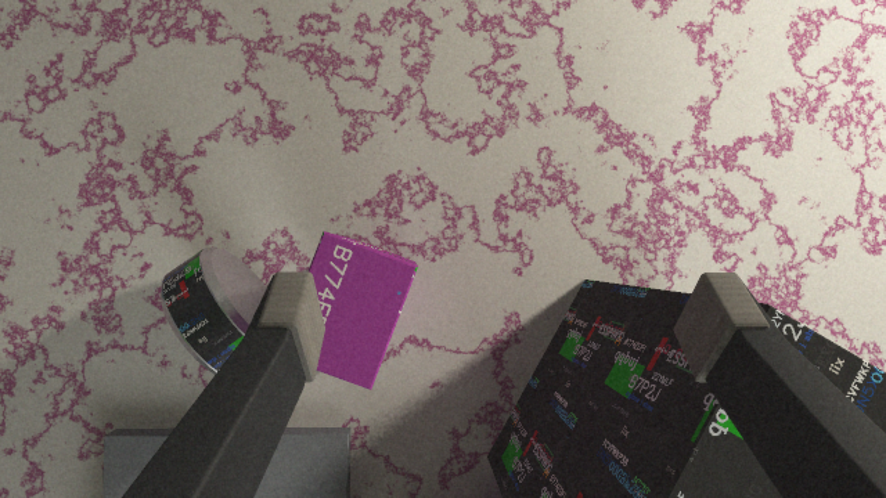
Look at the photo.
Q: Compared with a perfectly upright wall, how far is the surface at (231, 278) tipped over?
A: 0 deg
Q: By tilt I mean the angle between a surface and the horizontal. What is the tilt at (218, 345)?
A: 21 deg
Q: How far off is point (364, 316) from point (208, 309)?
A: 125 mm
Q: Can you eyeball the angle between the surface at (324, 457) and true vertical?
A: 90 deg
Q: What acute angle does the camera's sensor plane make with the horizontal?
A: 4 deg
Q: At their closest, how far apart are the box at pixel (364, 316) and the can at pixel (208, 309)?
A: 32 mm
